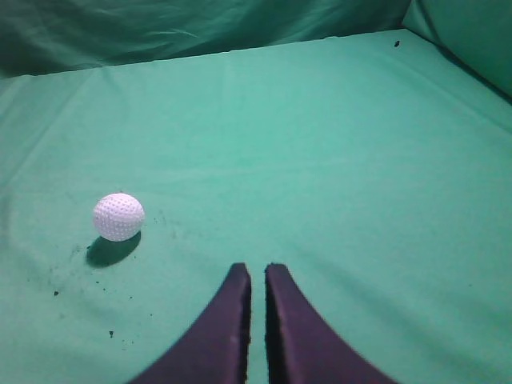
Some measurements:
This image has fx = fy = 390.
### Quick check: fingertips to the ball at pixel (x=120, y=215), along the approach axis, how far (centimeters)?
Close to 15.8 cm.

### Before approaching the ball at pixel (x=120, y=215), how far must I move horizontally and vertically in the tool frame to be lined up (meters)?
It's 0.097 m left and 0.074 m down in the gripper's frame.

